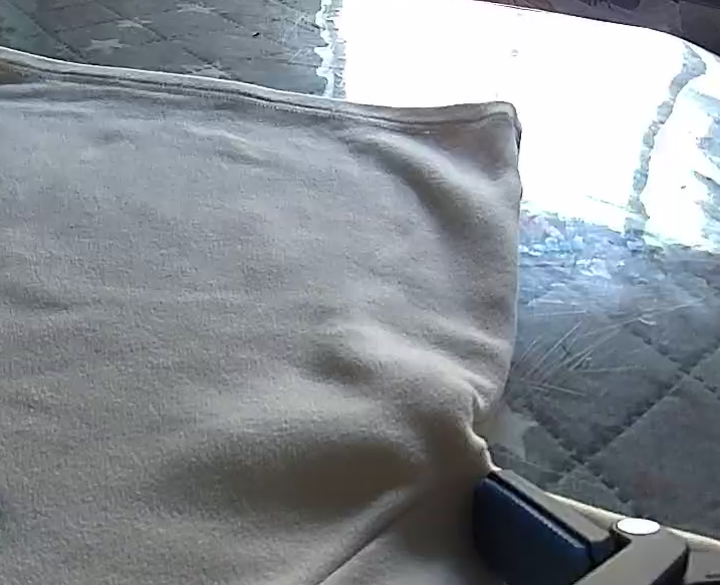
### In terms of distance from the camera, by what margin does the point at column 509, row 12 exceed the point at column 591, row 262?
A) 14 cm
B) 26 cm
B)

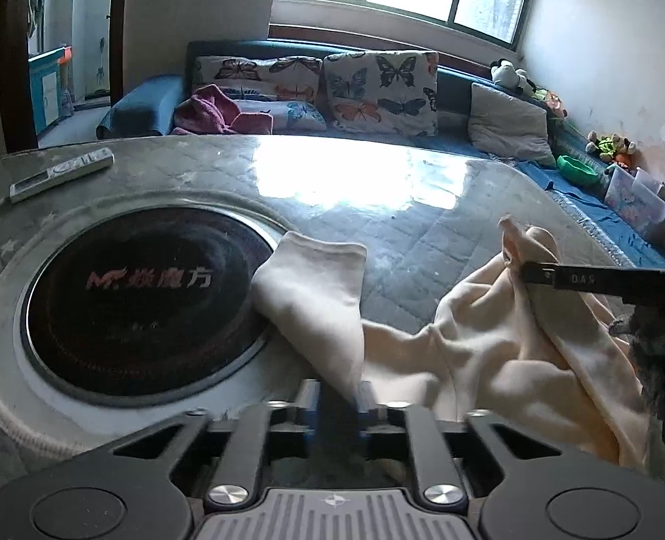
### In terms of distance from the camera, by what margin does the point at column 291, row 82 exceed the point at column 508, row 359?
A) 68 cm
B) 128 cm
B)

